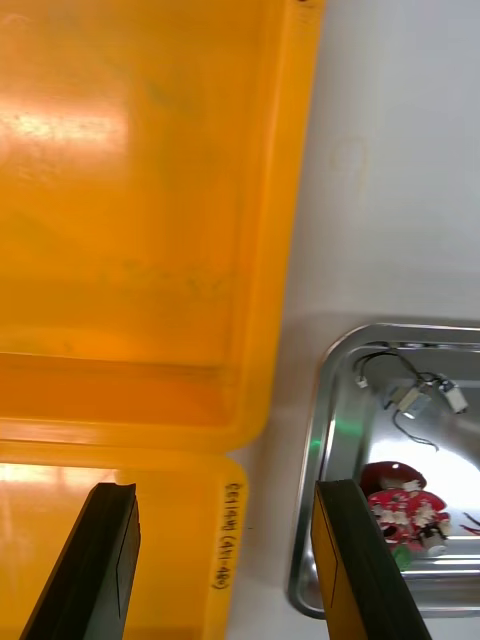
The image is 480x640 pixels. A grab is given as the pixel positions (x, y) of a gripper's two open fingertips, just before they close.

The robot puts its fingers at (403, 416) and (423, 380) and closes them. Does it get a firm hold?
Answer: Yes

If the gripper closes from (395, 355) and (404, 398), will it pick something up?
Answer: No

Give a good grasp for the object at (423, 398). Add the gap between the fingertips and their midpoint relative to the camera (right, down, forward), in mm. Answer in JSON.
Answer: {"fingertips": [[405, 416], [418, 378]], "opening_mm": 32, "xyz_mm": [134, 65, 289]}

